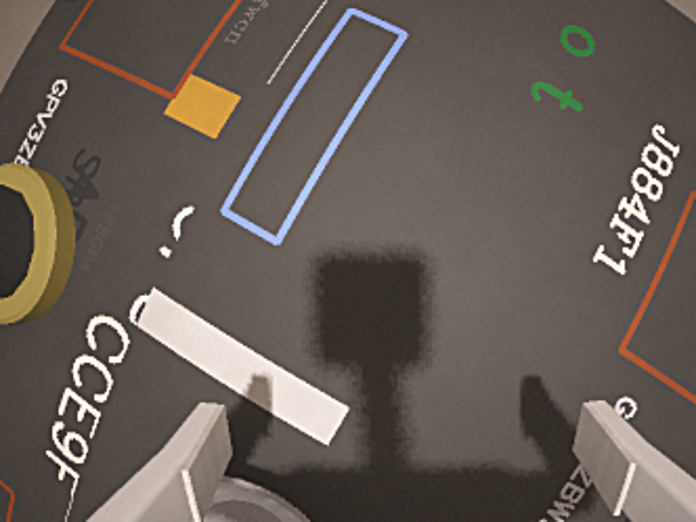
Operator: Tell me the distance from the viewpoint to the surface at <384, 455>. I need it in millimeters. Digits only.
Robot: 208
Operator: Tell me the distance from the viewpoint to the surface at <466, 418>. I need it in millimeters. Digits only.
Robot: 205
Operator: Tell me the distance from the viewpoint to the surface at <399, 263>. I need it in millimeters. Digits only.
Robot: 211
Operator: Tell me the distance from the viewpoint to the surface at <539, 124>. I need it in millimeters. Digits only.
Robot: 208
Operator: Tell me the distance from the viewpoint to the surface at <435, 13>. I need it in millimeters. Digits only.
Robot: 215
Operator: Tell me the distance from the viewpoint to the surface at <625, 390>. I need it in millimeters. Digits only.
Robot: 198
